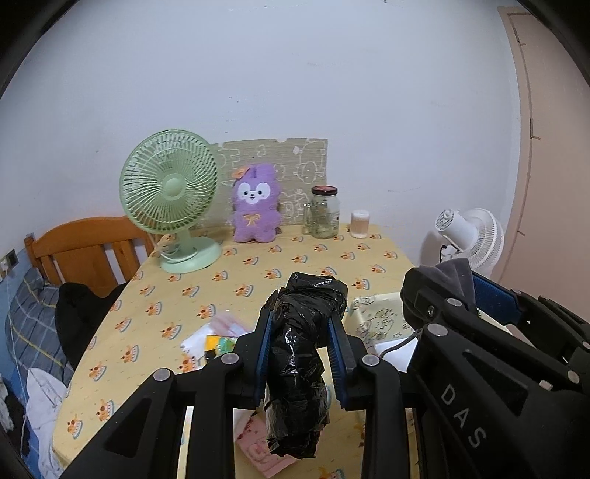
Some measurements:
the purple plush rabbit z distance from camera = 59.3 cm
the purple plush rabbit width, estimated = 13.0 cm
est. distance the small white container at (360,223) to the green desk fan at (170,191) = 50.0 cm
depth at the green desk fan = 36.7 cm
